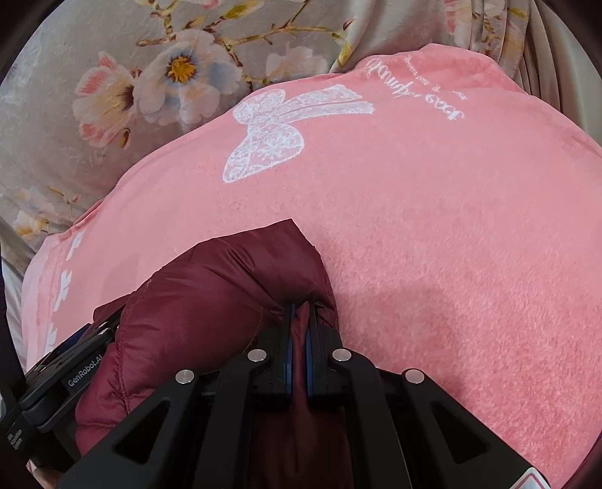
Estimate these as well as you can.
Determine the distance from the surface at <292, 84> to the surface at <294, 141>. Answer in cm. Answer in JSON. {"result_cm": 25}
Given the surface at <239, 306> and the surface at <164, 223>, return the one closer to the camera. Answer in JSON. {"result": "surface at <239, 306>"}
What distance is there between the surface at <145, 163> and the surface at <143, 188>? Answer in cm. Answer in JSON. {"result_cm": 11}
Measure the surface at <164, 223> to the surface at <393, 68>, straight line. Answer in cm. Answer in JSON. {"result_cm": 46}
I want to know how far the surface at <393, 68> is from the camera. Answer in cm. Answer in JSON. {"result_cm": 31}
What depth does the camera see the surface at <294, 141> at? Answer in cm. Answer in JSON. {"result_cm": 24}
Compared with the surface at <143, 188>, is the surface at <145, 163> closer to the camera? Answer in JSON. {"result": false}
